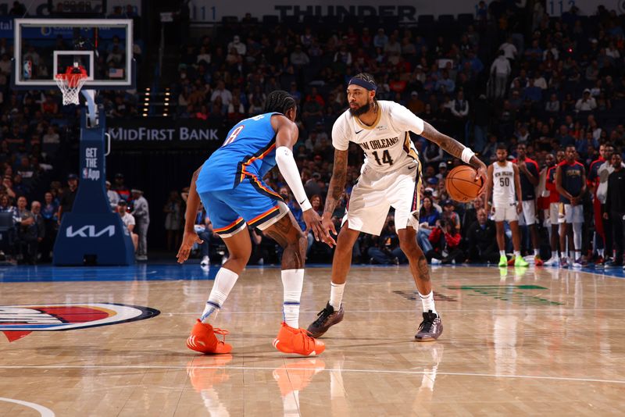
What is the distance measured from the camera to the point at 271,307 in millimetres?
7684

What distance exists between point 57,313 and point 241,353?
280 cm

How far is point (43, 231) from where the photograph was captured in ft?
50.5

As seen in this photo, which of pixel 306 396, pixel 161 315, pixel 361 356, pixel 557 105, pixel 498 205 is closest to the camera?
pixel 306 396

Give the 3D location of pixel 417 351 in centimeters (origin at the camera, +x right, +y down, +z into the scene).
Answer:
(71, 97, 514)

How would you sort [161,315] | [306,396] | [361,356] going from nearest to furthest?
1. [306,396]
2. [361,356]
3. [161,315]

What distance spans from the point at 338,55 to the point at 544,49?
5.99 meters

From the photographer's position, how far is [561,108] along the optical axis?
19.4 meters

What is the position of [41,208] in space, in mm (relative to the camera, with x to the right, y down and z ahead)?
(-5745, -8, 16219)

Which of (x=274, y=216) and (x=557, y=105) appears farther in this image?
(x=557, y=105)

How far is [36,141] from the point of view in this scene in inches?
719

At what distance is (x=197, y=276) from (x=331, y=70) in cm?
1047

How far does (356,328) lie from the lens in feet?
20.6

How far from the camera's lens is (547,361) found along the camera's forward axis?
4.71 metres

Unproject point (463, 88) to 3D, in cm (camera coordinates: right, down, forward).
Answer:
(391, -310, 1977)

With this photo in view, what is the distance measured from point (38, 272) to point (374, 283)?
5794 millimetres

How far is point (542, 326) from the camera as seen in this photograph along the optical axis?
6215 mm

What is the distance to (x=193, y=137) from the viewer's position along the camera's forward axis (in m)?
17.9

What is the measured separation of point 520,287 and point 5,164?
1223cm

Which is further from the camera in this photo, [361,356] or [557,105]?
[557,105]

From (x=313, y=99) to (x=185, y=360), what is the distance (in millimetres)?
14993

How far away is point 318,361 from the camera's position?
4.84 m
